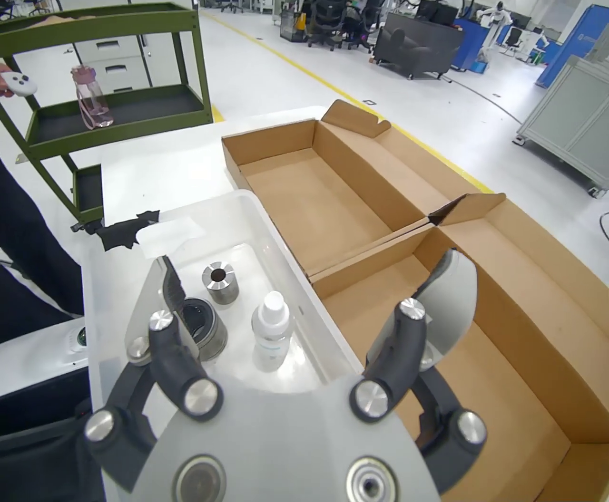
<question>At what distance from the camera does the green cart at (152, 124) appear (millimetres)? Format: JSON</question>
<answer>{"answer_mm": 868}</answer>
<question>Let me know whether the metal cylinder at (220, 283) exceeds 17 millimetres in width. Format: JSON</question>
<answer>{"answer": true}</answer>
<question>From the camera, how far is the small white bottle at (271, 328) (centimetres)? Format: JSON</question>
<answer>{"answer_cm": 18.4}</answer>
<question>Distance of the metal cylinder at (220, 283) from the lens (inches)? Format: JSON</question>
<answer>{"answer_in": 10.6}</answer>
